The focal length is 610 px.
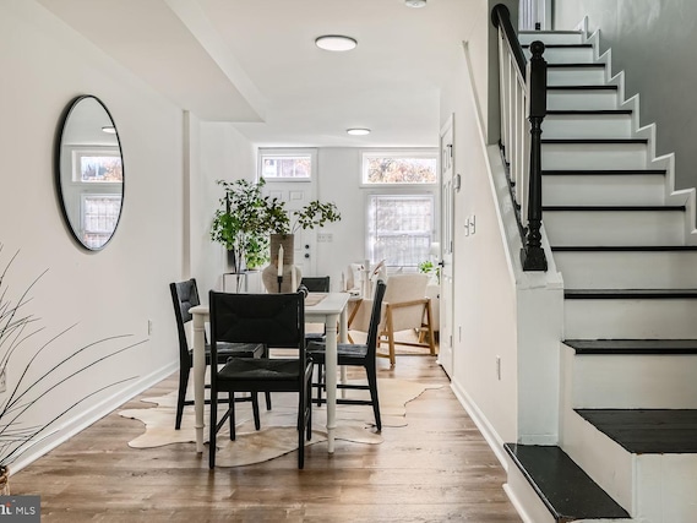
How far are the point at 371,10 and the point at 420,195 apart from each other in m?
5.44

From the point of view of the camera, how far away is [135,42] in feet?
11.6

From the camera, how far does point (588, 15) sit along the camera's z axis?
474 cm

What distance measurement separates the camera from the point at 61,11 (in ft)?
10.0

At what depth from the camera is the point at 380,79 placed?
515 cm

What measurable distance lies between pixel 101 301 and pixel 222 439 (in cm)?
121

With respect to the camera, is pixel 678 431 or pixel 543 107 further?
pixel 543 107

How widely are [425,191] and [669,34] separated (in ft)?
18.3

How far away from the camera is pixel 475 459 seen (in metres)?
2.92

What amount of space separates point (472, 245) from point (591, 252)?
39.8 inches

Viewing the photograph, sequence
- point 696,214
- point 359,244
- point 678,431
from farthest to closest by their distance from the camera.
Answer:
point 359,244
point 696,214
point 678,431

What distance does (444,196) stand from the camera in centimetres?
534

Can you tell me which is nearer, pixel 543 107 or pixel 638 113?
pixel 543 107

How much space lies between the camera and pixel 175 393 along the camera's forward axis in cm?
426

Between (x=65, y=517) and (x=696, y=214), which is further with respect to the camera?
(x=696, y=214)

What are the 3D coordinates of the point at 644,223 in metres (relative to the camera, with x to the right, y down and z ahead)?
(1.50, -0.19, 3.10)

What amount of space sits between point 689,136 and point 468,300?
60.3 inches

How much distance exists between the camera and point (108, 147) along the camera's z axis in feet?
12.5

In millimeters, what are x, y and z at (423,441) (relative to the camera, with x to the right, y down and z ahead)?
(395, 951, 3227)

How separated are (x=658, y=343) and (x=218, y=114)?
4.29 metres

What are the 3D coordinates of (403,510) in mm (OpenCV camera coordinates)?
(213, 962, 2365)

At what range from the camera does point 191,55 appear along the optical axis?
3.79 meters

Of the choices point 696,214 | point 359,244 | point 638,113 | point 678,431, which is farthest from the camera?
point 359,244
